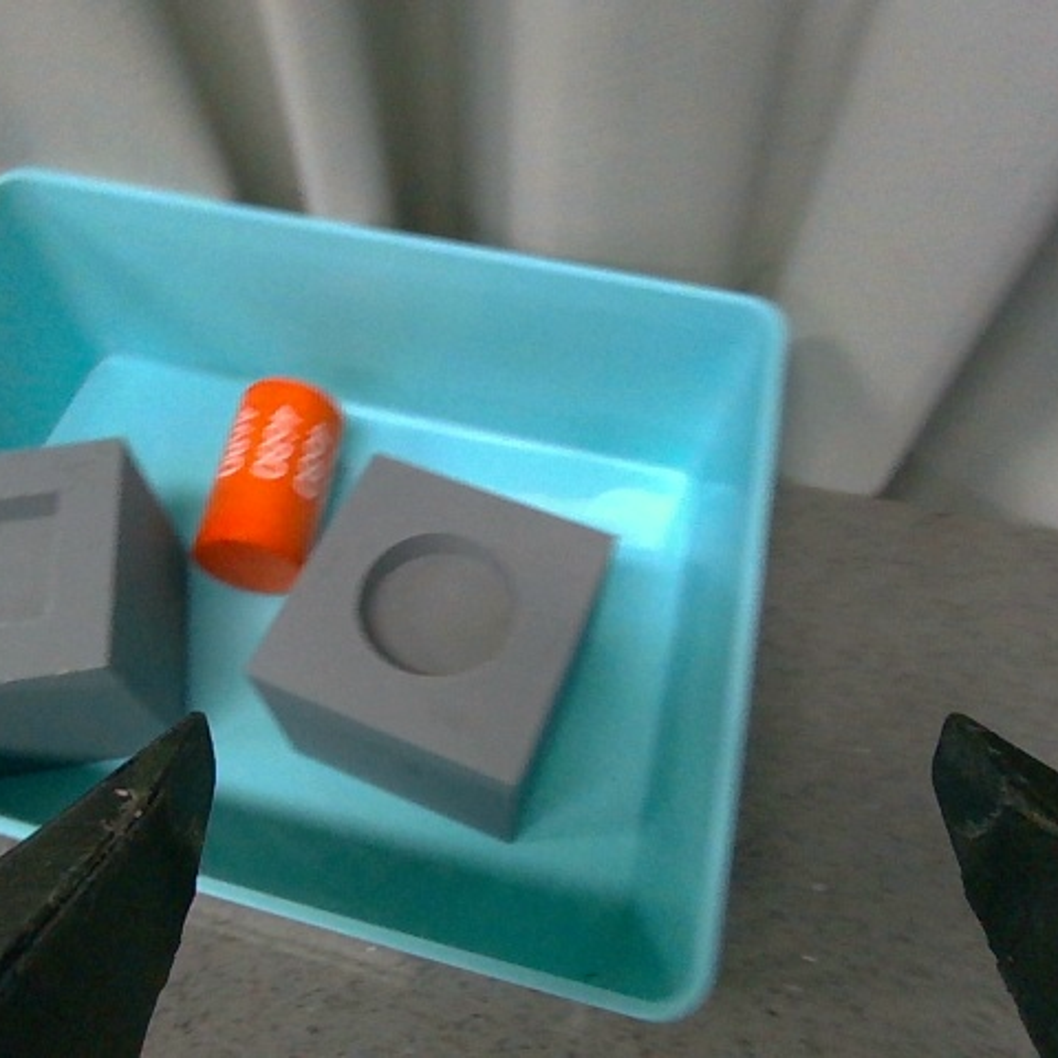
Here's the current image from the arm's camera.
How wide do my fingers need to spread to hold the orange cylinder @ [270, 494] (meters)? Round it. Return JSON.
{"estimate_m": 0.04}
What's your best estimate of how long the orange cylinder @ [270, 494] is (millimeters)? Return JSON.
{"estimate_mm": 89}
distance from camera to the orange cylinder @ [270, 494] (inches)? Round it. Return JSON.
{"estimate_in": 13}
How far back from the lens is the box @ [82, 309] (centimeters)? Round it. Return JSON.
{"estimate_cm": 40}
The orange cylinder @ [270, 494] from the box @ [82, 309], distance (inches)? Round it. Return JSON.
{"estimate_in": 6}
